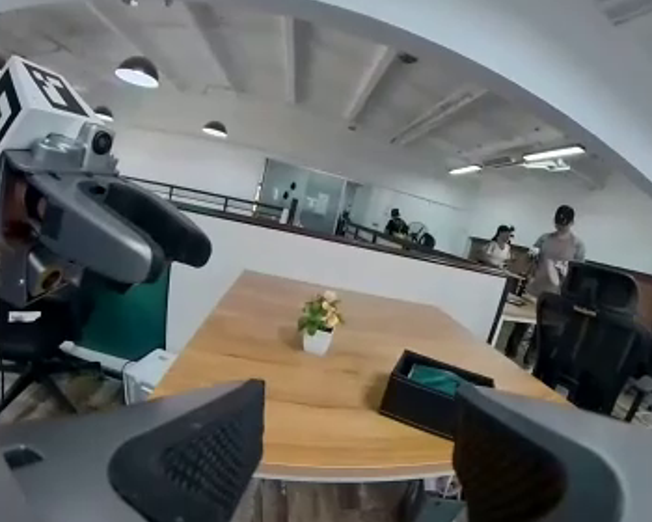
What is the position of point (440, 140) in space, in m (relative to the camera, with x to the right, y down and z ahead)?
(2.623, -2.817, 5.881)

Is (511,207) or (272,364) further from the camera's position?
(511,207)

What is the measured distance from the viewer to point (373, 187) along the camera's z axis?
6.252 m

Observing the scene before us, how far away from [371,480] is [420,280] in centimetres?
115.7

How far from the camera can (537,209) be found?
496.4cm

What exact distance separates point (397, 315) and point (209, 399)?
1149 mm

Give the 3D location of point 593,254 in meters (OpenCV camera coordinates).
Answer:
(4.541, -0.065, 3.571)

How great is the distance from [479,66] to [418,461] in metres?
1.922

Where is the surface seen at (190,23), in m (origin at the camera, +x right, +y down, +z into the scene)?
(-2.133, -3.466, 3.285)

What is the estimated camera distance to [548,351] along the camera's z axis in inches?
40.29

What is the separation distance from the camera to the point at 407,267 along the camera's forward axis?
1414mm

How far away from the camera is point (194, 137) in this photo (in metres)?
5.852

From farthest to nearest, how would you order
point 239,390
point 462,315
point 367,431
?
point 462,315, point 367,431, point 239,390

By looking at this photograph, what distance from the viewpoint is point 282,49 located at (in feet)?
13.372

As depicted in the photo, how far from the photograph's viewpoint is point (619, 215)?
3145mm

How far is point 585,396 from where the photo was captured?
0.832m

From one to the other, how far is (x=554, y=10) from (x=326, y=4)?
66.99 inches

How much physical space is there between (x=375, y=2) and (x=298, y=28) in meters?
3.099

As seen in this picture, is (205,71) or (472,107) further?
(205,71)

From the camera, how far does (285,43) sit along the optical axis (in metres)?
3.748

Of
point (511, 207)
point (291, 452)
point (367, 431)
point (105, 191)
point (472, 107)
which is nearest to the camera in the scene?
point (105, 191)

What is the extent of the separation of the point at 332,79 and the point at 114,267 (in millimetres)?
5776

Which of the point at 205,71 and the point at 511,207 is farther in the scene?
the point at 511,207
